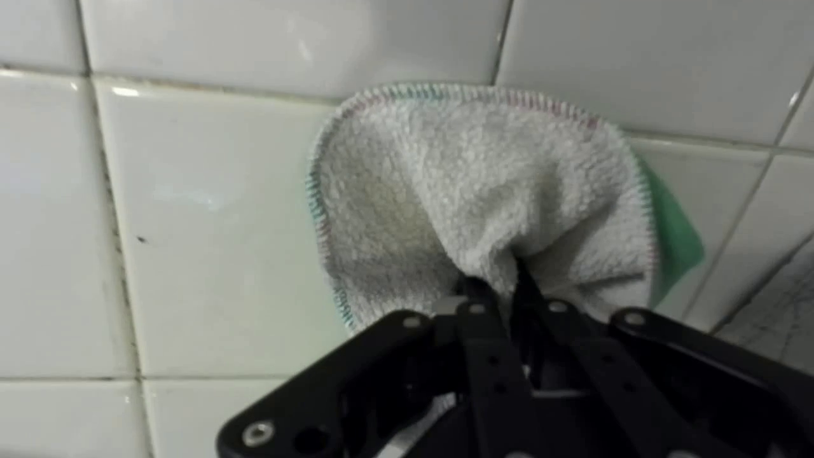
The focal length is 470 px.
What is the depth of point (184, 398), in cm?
18.0
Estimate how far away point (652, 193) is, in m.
0.159
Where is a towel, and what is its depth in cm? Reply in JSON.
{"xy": [470, 177], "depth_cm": 14.9}
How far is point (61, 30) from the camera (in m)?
0.117
